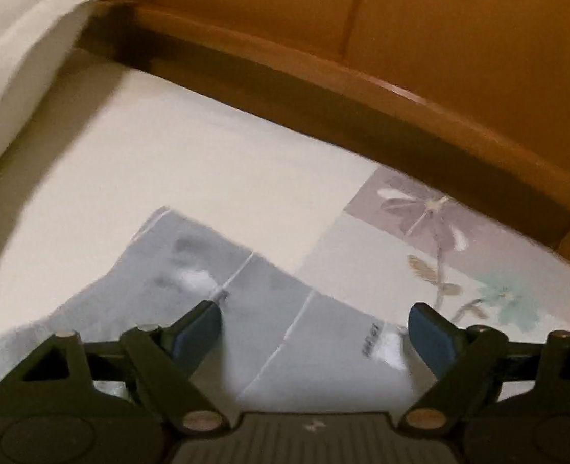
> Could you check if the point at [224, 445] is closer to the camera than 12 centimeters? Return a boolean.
true
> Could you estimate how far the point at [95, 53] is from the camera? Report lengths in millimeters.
429 millimeters
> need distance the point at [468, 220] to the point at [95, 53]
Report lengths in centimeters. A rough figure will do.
50 centimeters
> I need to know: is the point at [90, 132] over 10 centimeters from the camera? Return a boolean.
true
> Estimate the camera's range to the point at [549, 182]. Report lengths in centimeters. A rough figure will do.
27 centimeters
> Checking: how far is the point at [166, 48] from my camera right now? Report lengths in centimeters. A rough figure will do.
40 centimeters
